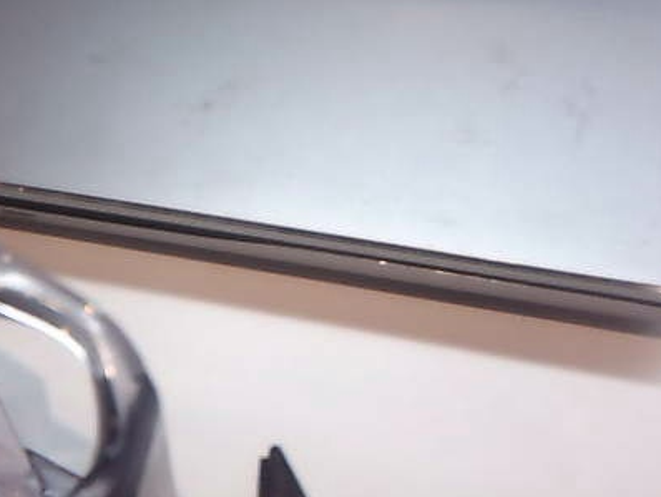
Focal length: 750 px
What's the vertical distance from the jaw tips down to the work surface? 60 mm.
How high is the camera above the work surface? 157 mm.
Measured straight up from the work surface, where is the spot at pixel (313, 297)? 0 mm.
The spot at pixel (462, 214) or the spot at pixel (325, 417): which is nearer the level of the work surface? The spot at pixel (325, 417).
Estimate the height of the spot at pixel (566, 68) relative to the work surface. 21 mm.
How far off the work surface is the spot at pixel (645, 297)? 17 mm.
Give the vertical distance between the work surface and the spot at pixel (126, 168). 20 mm.
